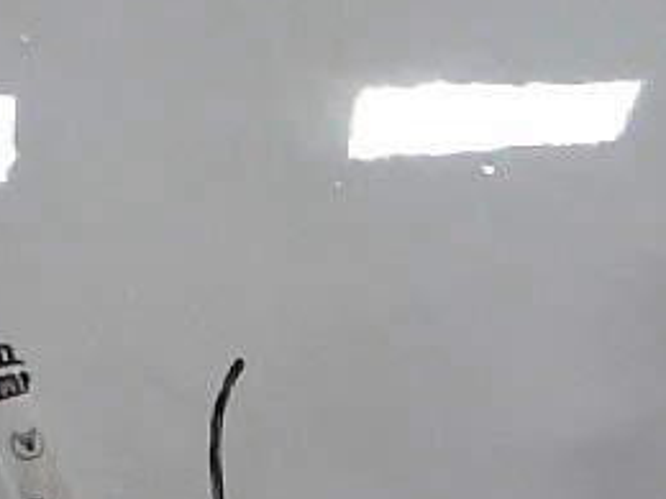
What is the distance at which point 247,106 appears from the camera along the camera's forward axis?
1.161 feet

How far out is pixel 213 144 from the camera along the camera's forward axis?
0.343 meters

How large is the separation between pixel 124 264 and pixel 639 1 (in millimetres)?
274

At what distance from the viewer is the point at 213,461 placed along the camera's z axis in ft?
1.017

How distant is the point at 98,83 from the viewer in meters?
0.326

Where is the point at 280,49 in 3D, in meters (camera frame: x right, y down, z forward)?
(-0.015, -0.058, 0.368)

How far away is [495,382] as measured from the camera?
1.244ft

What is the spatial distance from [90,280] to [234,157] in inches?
2.38

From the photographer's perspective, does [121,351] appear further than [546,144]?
No

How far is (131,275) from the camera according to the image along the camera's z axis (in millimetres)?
313

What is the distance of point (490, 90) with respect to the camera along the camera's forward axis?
422 mm

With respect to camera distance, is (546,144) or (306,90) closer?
(306,90)

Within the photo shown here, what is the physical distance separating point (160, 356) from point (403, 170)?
110mm

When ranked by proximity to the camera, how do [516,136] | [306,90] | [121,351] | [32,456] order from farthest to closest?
[516,136], [306,90], [121,351], [32,456]

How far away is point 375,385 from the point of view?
0.350 metres

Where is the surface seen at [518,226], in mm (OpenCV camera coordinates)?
(59, -7, 408)

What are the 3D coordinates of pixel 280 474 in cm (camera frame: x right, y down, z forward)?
(-1.3, 5.8, 32.1)

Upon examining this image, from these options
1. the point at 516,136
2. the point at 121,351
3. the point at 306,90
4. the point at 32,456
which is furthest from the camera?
the point at 516,136

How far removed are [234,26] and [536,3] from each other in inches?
5.55

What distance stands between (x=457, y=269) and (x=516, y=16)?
10.9cm

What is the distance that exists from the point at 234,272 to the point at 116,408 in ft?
0.176

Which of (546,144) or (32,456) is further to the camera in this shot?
(546,144)

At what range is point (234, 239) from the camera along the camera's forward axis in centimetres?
33.7
